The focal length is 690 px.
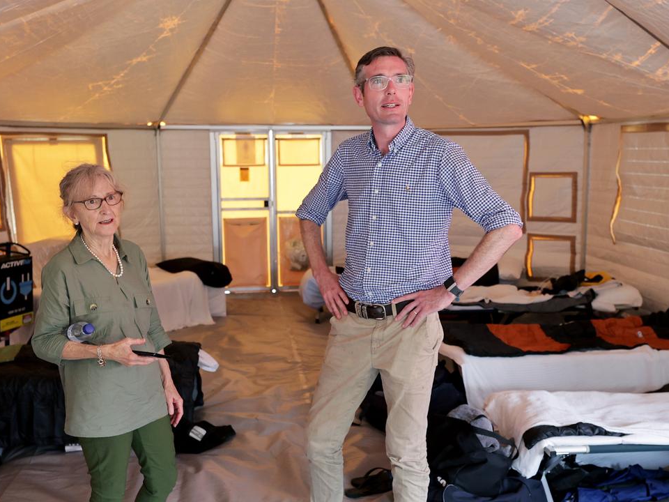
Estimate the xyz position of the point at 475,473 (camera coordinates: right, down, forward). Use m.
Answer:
(0.57, 0.90, 2.78)

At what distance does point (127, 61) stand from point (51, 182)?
6.02 ft

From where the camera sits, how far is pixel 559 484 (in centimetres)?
296

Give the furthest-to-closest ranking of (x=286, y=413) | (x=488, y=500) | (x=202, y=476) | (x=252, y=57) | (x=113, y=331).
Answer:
(x=252, y=57) → (x=286, y=413) → (x=202, y=476) → (x=488, y=500) → (x=113, y=331)

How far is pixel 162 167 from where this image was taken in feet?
23.6

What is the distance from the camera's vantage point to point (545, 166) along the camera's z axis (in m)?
6.45

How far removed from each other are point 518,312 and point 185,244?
372 centimetres

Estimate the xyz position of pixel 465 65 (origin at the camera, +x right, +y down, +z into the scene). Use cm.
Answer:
(95, -135, 504)

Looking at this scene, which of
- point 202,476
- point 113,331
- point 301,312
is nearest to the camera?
point 113,331

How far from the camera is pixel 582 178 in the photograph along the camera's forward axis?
6.25 metres

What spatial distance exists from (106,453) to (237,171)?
18.1ft

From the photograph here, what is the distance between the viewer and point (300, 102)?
658 centimetres

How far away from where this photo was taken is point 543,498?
2826 millimetres

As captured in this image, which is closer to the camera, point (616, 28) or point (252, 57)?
point (616, 28)

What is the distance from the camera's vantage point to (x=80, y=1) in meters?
3.57

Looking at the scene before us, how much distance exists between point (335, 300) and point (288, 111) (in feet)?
15.5

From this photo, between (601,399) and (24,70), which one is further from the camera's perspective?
(24,70)

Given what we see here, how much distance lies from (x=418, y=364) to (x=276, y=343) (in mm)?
3428

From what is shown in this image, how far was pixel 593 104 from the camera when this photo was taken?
5.34 m

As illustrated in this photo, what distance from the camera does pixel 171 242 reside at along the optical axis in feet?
23.9

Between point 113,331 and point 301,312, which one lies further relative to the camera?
point 301,312

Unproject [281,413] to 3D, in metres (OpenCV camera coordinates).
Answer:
(-0.32, 0.96, 4.12)

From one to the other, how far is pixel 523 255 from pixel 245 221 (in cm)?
294
